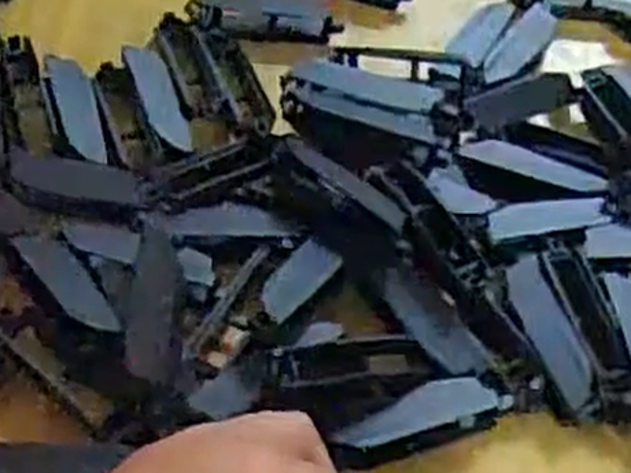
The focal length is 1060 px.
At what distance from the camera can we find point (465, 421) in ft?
1.306

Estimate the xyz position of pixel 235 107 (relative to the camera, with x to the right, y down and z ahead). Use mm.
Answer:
(-36, -57, 470)

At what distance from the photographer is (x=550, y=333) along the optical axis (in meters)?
0.415

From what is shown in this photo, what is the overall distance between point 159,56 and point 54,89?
53 mm

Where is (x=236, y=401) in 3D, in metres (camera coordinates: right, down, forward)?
(-0.029, 0.059, 0.386)

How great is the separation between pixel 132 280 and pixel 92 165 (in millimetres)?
62

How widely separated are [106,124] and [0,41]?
8.1 centimetres

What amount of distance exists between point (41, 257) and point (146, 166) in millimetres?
63

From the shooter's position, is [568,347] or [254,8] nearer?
[568,347]

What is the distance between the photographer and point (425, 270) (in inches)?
16.30

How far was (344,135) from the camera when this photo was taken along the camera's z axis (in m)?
0.455

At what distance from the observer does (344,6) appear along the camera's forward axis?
1.761 feet

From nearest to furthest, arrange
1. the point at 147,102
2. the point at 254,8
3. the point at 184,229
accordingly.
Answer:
the point at 184,229 → the point at 147,102 → the point at 254,8

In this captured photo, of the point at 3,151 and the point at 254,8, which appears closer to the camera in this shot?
the point at 3,151

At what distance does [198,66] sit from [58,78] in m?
0.065

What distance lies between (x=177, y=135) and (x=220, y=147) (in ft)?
0.066

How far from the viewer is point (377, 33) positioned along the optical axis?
20.51 inches

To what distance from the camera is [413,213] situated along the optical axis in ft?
1.384

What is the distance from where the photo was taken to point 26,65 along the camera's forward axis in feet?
1.580

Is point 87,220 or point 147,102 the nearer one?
point 87,220

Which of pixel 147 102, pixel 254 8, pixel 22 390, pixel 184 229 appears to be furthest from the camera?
pixel 254 8

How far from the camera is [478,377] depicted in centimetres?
40.2

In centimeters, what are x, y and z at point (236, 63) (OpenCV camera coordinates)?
(-3.7, -8.1, 49.2)
